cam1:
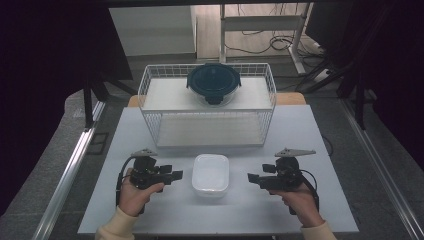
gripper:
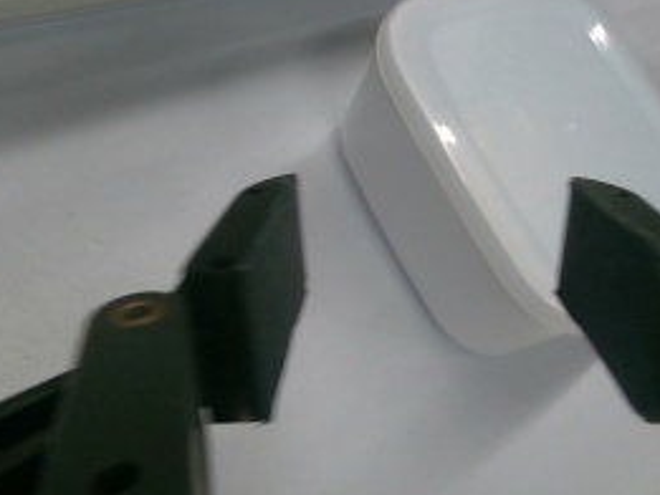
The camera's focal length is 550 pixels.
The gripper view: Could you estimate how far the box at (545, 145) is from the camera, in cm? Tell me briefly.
Roughly 16.9 cm.
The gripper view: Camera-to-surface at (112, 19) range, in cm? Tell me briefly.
21.5 cm or so.
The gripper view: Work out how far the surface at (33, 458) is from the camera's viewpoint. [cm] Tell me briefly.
Depth: 7.2 cm.
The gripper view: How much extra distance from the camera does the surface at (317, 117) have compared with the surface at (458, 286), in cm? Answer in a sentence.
I'd say 4.6 cm.
